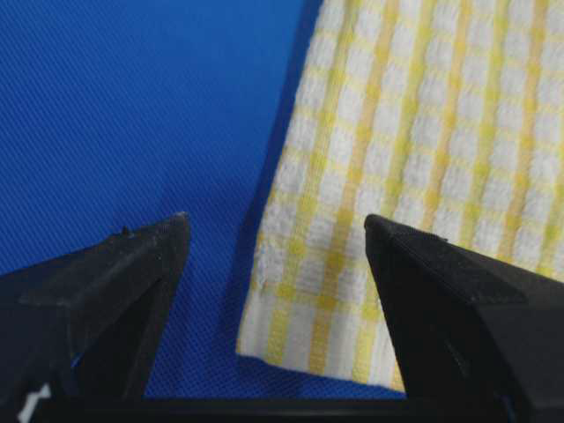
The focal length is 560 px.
Question: What distance separates point (113, 65) from the camera? No need to be exact.
Answer: Approximately 18 centimetres.

Question: How far back from the lens is point (515, 25)? No need to be exact.
Answer: That's 19 centimetres.

Question: Guess how far the towel at (414, 176) is from the lens. No need to be exact.
Answer: Roughly 18 centimetres from the viewpoint.

Question: Distance of point (446, 198) from camera < 9 centimetres? Yes or no?
Answer: No

Question: Please estimate how far the towel at (414, 176) lies from point (202, 126). No need to be exact.
Answer: That's roughly 7 centimetres.

Question: Checking: how far is point (289, 238) from my camera right now? No need to be exact.
Answer: Depth: 17 centimetres.

Question: How far off is point (113, 65) from point (289, 238)? No need to be exact.
Answer: 8 centimetres or so.

